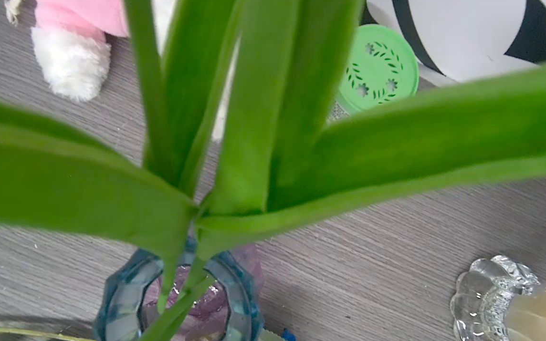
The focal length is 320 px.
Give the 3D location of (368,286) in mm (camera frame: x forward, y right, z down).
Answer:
(274, 82, 95)

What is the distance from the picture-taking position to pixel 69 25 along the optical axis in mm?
227

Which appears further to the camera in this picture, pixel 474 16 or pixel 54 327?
pixel 474 16

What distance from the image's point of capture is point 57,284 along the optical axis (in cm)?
23.3

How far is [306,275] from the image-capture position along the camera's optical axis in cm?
26.6

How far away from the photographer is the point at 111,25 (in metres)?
0.227

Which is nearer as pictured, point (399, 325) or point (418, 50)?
point (399, 325)

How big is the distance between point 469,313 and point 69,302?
336mm

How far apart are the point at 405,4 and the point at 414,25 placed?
22mm

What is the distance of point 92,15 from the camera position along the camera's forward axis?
0.224 meters

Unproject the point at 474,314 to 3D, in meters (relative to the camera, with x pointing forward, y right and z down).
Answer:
(0.283, 0.178, 0.120)

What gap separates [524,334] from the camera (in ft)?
0.775

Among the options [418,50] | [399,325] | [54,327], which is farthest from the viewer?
[418,50]

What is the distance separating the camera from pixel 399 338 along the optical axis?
271 millimetres

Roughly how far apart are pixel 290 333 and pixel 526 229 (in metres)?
0.242

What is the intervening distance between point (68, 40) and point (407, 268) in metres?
0.316

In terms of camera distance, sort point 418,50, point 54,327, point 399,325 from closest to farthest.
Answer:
1. point 54,327
2. point 399,325
3. point 418,50

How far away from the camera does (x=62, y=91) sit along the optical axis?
237 millimetres

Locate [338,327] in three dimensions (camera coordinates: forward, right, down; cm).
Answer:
(26.3, 5.4, 12.5)

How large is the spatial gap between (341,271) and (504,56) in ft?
0.739

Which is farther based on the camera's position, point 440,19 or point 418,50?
point 418,50

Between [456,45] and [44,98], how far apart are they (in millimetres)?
356

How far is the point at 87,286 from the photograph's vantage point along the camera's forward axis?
0.236 m
